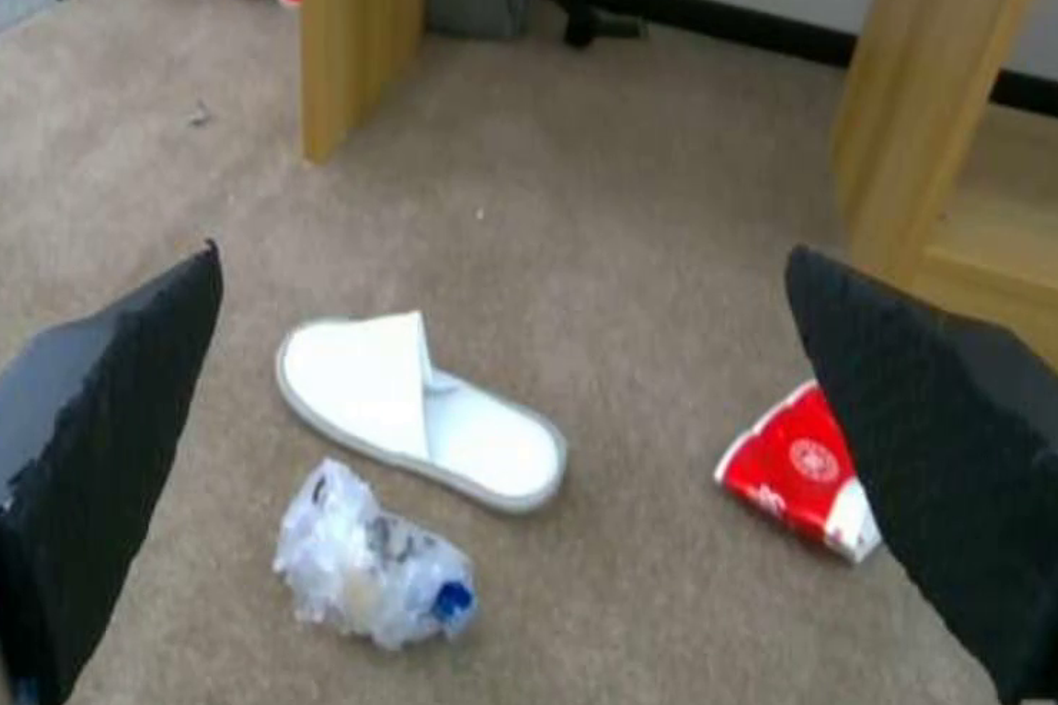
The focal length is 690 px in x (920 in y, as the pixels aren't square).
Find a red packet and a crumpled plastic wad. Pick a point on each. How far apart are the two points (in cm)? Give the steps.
Red packet: at (802, 466), depth: about 57.8 cm
Crumpled plastic wad: at (369, 571), depth: about 45.8 cm
Offset in the image plane: about 35.1 cm
Depth offset = 57.8 - 45.8 = 12.0 cm
Total distance = sqrt(offset in the image plane^2 + depth offset^2) = sqrt(35.1^2 + 12.0^2) = 37.1 cm
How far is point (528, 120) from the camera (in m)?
1.018
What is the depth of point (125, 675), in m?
0.457
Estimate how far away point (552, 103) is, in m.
1.060
